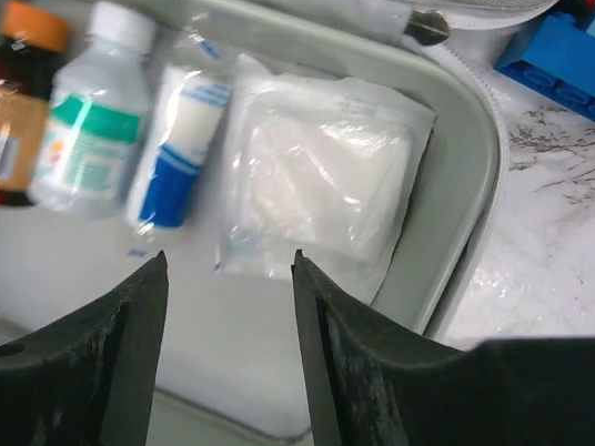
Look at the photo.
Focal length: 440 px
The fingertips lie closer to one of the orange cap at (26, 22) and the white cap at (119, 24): the white cap.
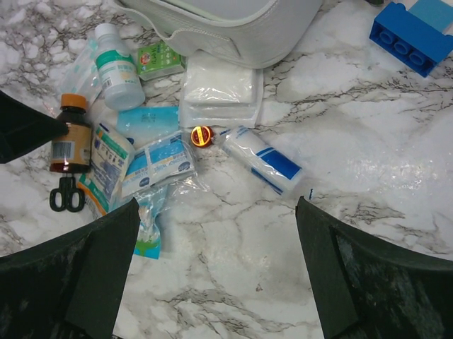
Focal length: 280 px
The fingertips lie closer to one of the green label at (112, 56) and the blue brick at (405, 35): the blue brick.
